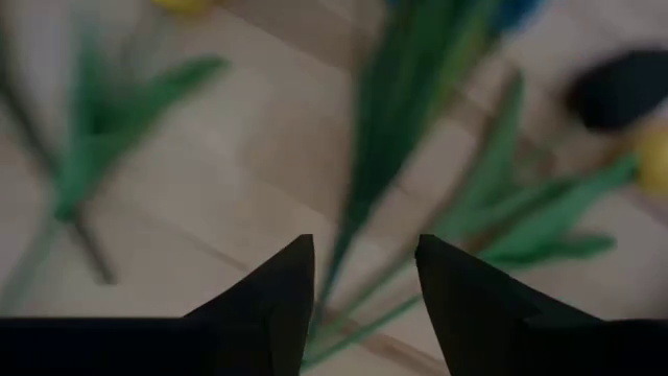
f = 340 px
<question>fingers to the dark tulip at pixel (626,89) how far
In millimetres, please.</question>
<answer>163 mm</answer>
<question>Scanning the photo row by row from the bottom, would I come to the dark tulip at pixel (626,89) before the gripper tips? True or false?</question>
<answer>False</answer>
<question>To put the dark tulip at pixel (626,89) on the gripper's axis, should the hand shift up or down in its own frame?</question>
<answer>Up</answer>
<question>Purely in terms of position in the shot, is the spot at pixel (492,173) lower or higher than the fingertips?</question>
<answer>Higher</answer>
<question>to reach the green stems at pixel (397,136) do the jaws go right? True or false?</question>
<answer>True</answer>
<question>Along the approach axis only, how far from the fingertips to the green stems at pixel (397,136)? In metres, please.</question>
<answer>0.080 m</answer>
